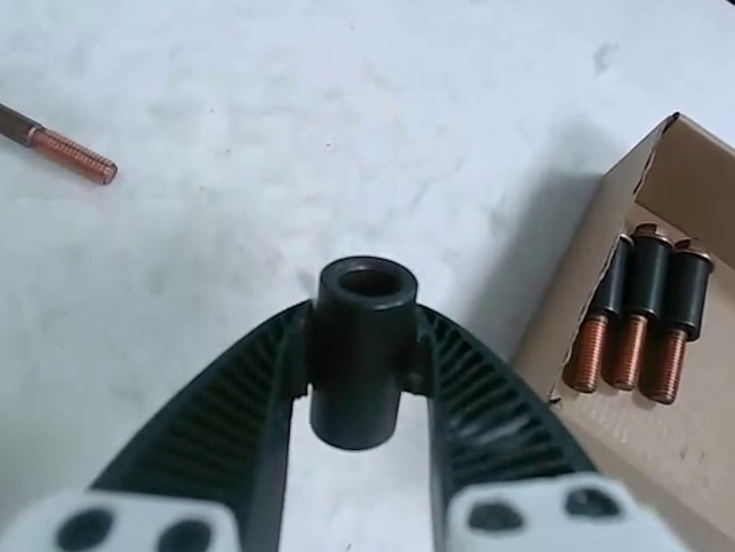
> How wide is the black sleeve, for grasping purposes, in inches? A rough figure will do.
1 inch.
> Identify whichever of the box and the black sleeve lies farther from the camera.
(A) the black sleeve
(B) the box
B
